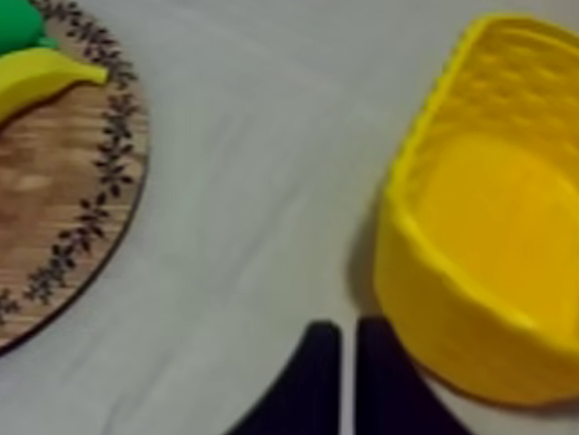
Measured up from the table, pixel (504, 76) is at 6.1 centimetres.
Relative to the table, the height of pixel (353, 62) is 0.0 centimetres.
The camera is 35.4 centimetres above the table.
